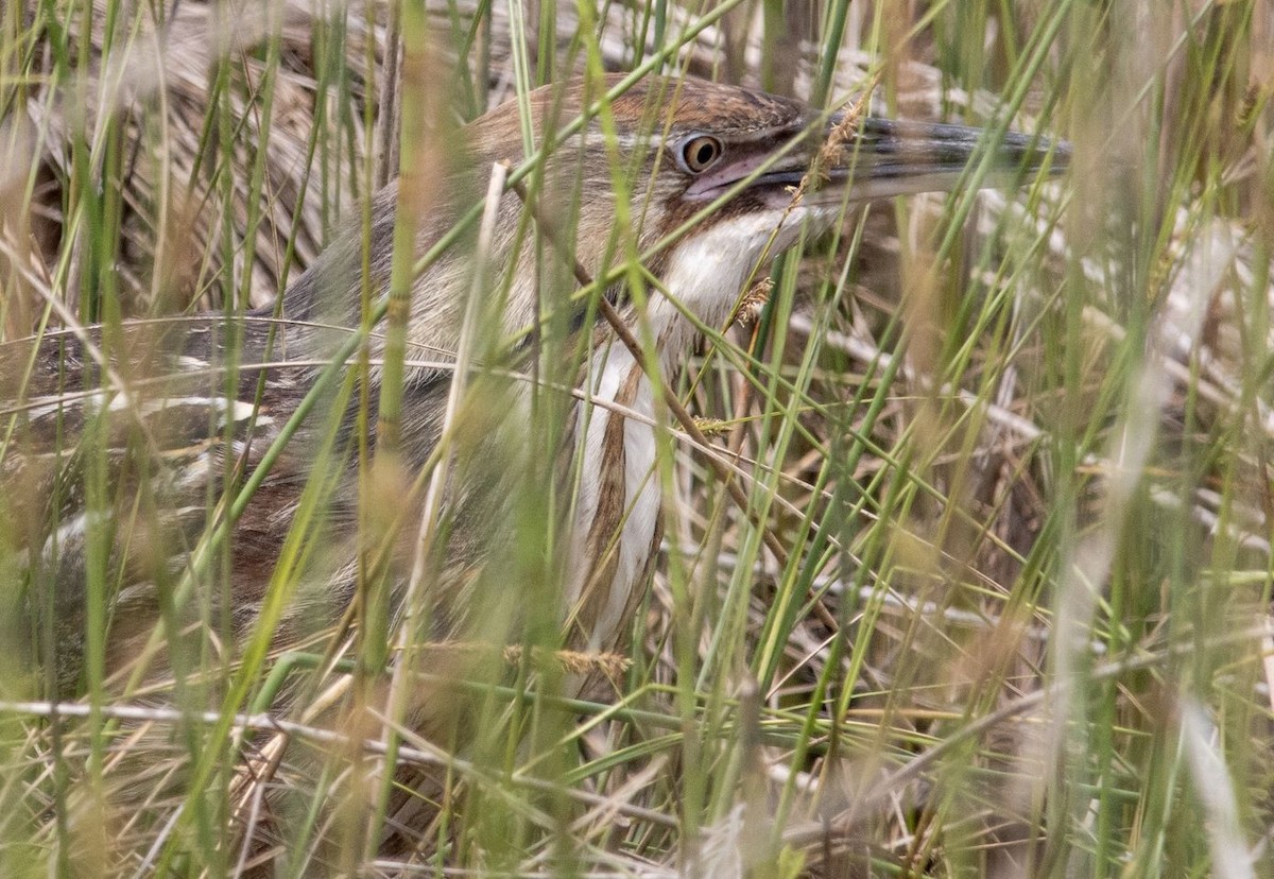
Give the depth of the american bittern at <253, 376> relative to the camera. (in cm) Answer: 63.9 cm
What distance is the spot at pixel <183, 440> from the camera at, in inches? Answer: 24.5 in
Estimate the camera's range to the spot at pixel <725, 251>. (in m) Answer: 0.638 m
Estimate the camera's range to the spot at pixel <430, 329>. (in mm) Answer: 628 mm
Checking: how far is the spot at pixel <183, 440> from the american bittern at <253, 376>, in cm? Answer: 2.9 cm
